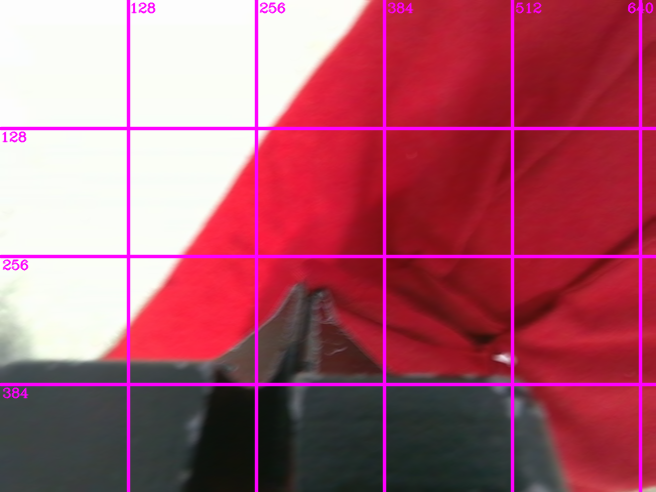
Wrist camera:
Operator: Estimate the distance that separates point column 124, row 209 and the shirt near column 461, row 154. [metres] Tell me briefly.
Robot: 0.17 metres
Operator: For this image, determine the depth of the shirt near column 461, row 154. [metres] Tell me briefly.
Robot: That's 0.17 metres.
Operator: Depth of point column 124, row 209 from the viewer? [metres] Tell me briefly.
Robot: The camera is 0.22 metres from point column 124, row 209.
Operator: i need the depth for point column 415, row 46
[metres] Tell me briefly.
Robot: The camera is 0.16 metres from point column 415, row 46.
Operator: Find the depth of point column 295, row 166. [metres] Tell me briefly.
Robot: Close to 0.18 metres.
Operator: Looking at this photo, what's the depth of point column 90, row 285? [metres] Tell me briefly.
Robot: It's 0.24 metres away.
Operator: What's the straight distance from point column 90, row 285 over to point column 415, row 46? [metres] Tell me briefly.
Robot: I get 0.22 metres.
